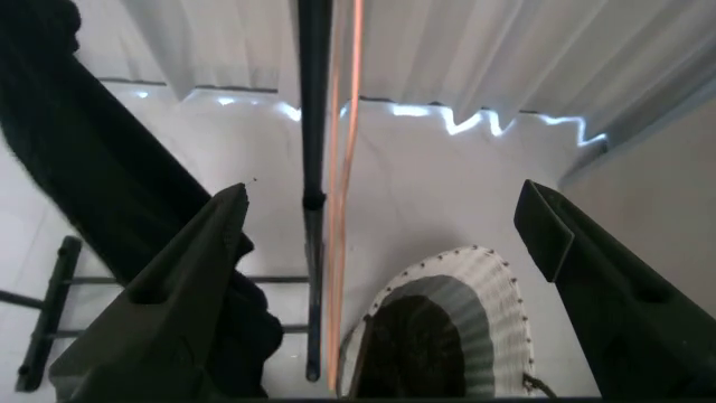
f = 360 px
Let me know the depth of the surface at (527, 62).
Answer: 1161 mm
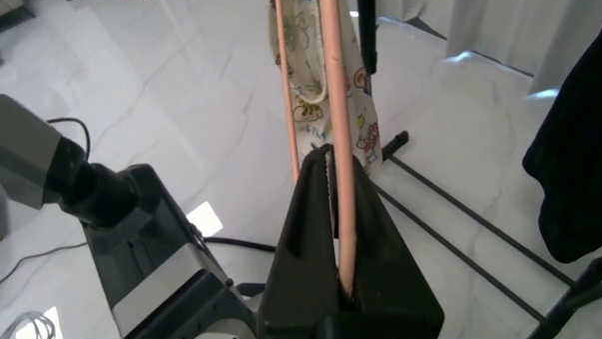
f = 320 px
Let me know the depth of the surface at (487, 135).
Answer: 1260 mm
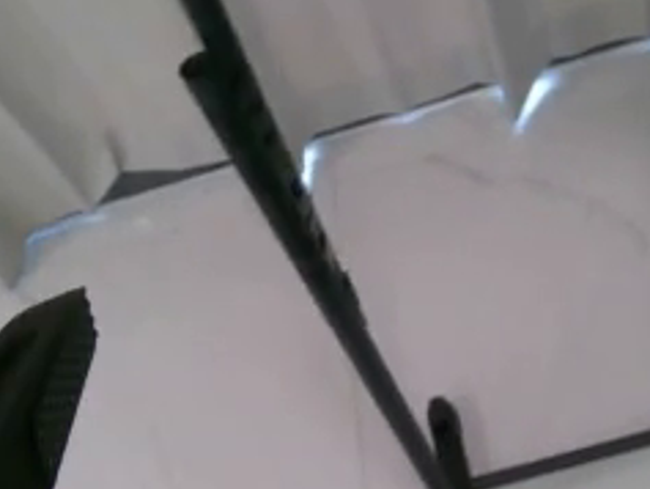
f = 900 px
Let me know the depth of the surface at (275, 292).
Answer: 1421 mm
